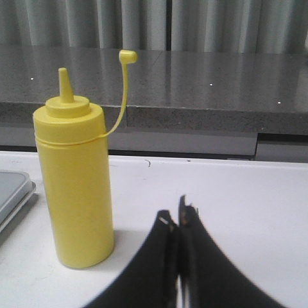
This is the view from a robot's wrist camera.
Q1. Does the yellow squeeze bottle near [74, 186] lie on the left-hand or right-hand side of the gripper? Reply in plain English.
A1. Measured against the claw, the yellow squeeze bottle near [74, 186] lies left.

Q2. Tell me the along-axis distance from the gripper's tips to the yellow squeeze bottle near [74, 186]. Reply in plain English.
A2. The yellow squeeze bottle near [74, 186] lies ahead of the gripper tips, along the gripper axis, by 15.9 centimeters.

